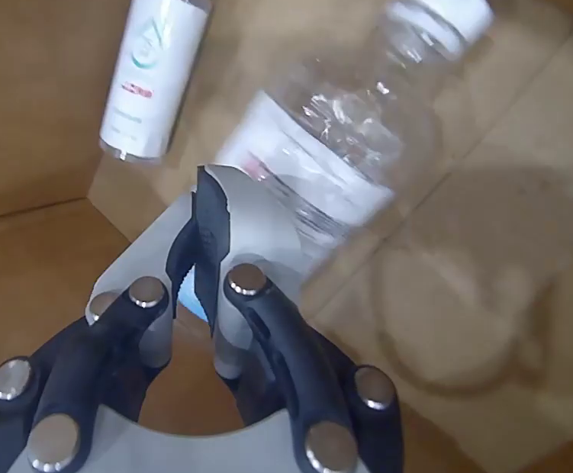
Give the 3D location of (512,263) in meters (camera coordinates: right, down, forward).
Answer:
(0.090, 0.010, 0.168)

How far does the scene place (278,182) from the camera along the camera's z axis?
141mm

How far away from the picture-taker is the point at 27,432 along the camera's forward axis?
62mm

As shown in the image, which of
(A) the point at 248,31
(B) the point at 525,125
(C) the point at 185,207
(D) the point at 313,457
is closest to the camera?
(D) the point at 313,457

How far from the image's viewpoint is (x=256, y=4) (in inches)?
6.72

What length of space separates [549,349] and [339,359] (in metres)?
0.14

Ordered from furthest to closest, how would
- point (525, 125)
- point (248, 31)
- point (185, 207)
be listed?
point (248, 31) → point (525, 125) → point (185, 207)

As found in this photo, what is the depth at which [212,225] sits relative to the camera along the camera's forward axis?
107 millimetres

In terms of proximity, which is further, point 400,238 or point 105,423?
point 400,238

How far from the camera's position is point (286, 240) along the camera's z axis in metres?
0.10

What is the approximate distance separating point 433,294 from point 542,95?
0.09m

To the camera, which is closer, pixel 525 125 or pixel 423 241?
pixel 525 125

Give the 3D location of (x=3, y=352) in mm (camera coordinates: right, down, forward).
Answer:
(-125, 53, 143)

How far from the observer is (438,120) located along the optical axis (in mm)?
161

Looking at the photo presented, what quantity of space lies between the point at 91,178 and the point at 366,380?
0.23 metres

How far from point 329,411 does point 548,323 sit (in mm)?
142

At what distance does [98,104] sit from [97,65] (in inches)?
1.07

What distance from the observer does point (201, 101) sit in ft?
0.64

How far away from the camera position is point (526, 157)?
0.15 meters

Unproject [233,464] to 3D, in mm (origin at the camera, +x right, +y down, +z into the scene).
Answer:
(-8, 35, 59)

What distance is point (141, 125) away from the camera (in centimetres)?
17.7

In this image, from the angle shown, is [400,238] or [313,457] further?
[400,238]

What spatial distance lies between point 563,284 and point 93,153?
0.26 meters
